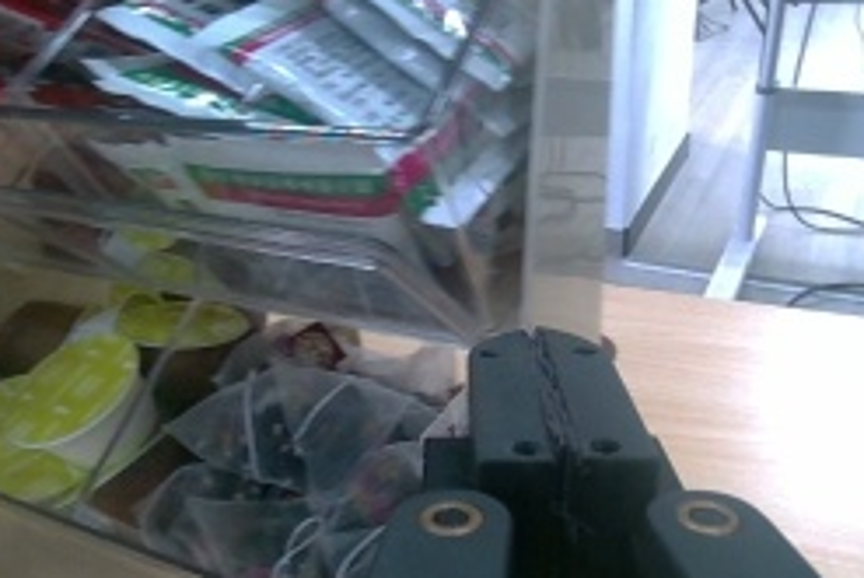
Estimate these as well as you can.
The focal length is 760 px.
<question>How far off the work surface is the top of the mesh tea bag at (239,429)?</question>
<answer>roughly 3.2 inches</answer>
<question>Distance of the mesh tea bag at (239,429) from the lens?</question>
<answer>roughly 11.4 inches</answer>
